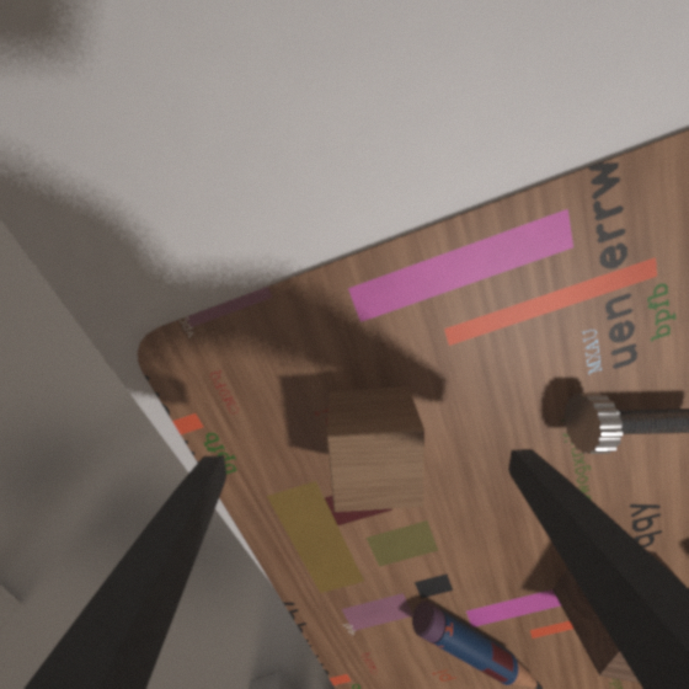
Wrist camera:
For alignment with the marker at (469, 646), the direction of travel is right.
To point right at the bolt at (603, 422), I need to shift eighty-nine millimetres right and seven millimetres up.
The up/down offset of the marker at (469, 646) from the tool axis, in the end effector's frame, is one hundred thirty-four millimetres down.
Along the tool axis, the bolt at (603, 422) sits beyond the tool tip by thirteen millimetres.
